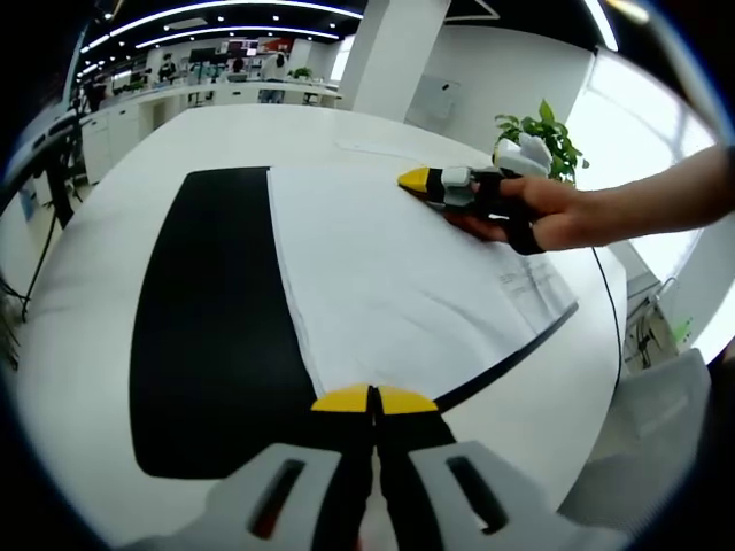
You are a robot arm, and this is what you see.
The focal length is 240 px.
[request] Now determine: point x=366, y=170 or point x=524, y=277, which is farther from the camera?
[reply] point x=366, y=170
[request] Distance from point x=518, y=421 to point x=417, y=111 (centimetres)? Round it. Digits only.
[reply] 385
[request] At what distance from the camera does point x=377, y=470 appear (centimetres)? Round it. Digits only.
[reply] 9
